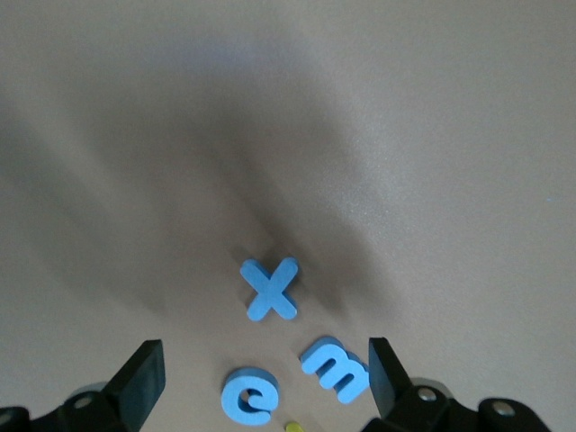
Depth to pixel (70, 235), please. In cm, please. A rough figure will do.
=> 17 centimeters
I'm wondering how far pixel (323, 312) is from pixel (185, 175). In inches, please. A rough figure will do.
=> 4 inches
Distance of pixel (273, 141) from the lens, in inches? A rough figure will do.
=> 6 inches
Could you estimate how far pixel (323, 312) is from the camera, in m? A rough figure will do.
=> 0.19 meters
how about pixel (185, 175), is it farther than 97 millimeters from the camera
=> yes
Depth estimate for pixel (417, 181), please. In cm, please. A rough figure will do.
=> 17 centimeters
